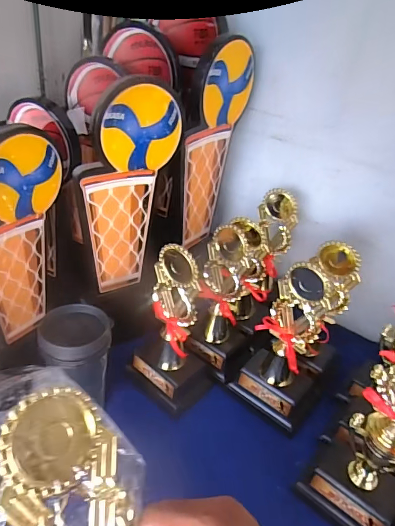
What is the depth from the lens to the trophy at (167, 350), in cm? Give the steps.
Edges: (160, 250), (180, 413)
Real size across the view ≈ 23.1 cm
Size in pixels = √((180 - 160)² + (413 - 250)²) = 164 px
Focal length ≈ 400 px
Depth = focal length × real size / size in pixels = 400 × 23.1 / 164 = 56.3 cm
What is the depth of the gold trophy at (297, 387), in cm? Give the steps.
Edges: (328, 344), (283, 433)
Real size across the view ≈ 14.1 cm
Size in pixels = √((328 - 283)² + (433 - 344)²) = 100 px
Depth = focal length × real size / size in pixels = 400 × 14.1 / 100 = 56.4 cm
